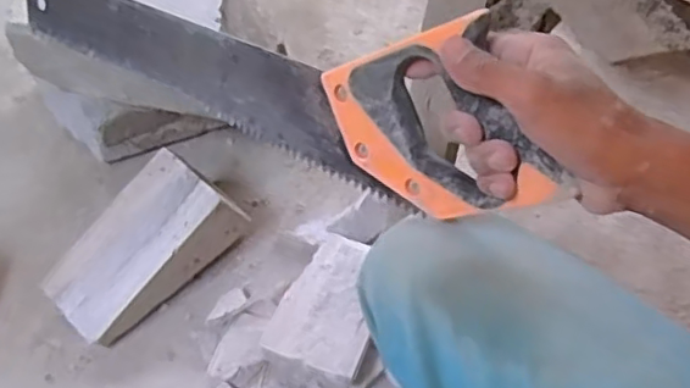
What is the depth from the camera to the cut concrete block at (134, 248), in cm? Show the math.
Opposite edges: (70, 324), (211, 183)
Real span across the view ≈ 21.4 cm
Span in the image = √((211 - 70)² + (324 - 183)²) = 199 px
Focal length ≈ 720 px
Distance = focal length × real span / span in the image = 720 × 21.4 / 199 = 77.4 cm
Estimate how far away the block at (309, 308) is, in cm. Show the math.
Opposite edges: (359, 242), (305, 370)
Real span across the view ≈ 14.5 cm
Span in the image = √((359 - 305)² + (370 - 242)²) = 139 px
Distance = focal length × real span / span in the image = 720 × 14.5 / 139 = 75.1 cm
